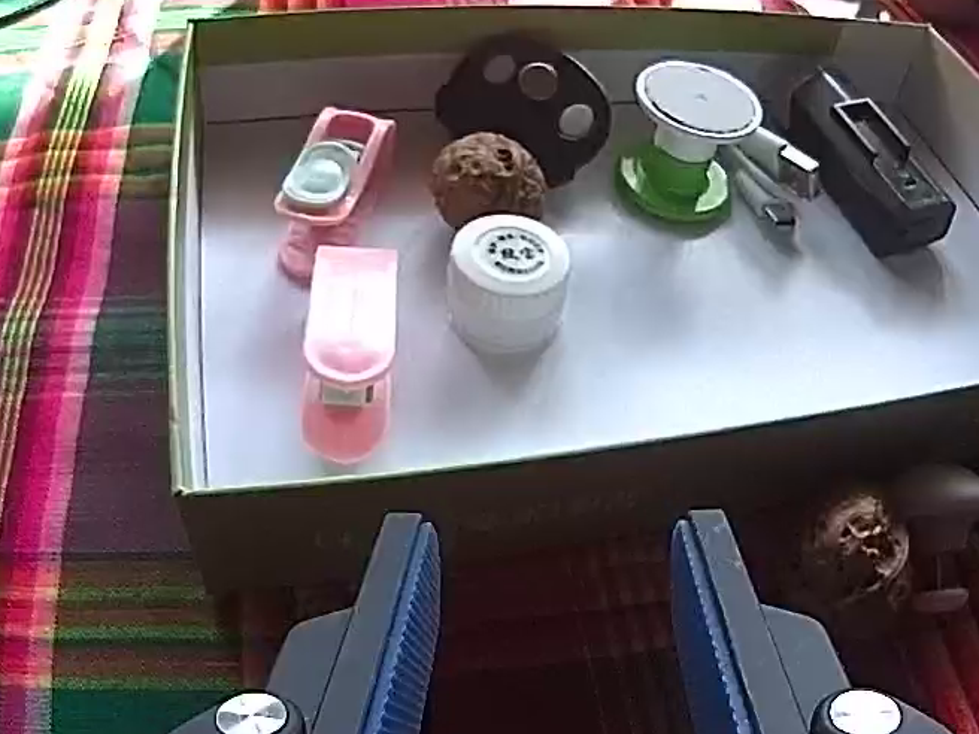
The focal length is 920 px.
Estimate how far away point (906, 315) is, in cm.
23.6
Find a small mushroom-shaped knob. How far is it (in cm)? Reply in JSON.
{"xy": [943, 502], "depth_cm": 16.9}
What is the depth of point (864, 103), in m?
0.262
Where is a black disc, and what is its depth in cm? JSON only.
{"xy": [530, 97], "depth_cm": 24.1}
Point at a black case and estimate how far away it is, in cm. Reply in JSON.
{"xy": [873, 179], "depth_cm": 24.8}
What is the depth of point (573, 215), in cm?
24.1
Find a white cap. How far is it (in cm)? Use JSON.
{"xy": [508, 276], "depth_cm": 19.6}
